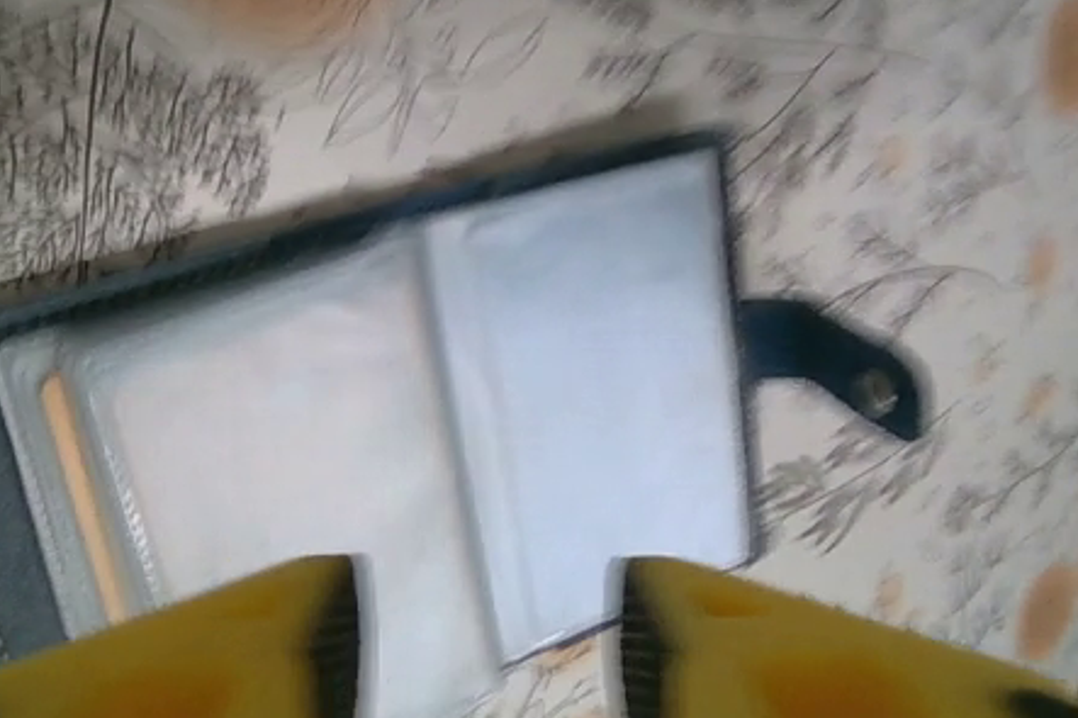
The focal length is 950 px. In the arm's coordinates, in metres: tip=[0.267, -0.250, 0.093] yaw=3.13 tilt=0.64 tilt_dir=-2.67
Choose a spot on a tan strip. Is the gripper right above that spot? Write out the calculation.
Tan strip: pixel (57, 402)
Where the gripper would land: (244, 409)
Offset right in the image ≈ -0.028 m
Offset up in the image ≈ 0.007 m
Image right, in the arm's axes = (cos(yaw), sin(yaw)) = (cos(3.13), sin(3.13)) = (-1.000, 0.012)
Image up, in the arm's axes = (-sin(yaw), cos(yaw)) = (-0.012, -1.000)
Move = offset right × image right + offset up × image up = -0.028 × (-1.000, 0.012) + 0.007 × (-0.012, -1.000) = (0.028, -0.007) m
Target = tip + move = (0.267, -0.250) + (0.028, -0.007) = (0.295, -0.257) m
Distance to move = √(0.028² + (-0.007)²) = 0.029 m
Lined up (within 0.02 m)? 0.029 ≥ 0.02, so no
